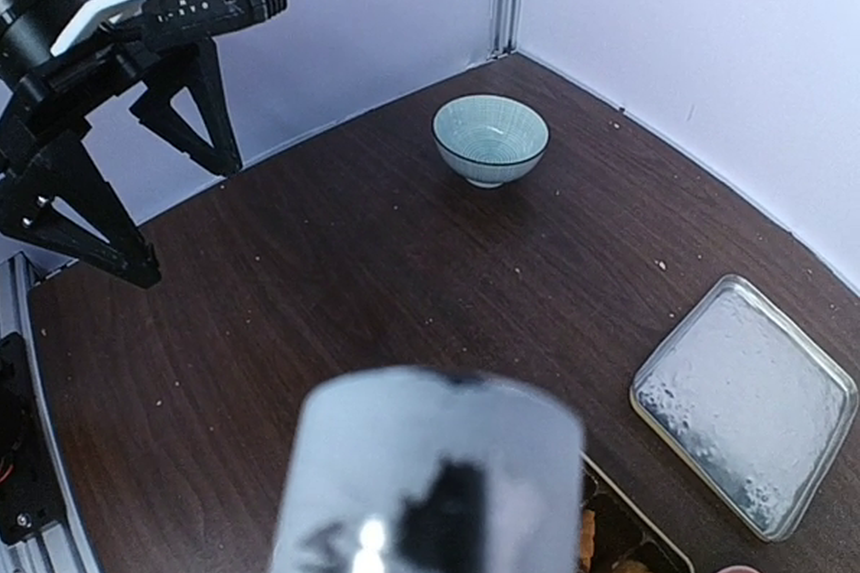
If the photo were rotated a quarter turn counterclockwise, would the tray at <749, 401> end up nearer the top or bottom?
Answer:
top
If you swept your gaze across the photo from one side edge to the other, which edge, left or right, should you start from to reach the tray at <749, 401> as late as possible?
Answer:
left
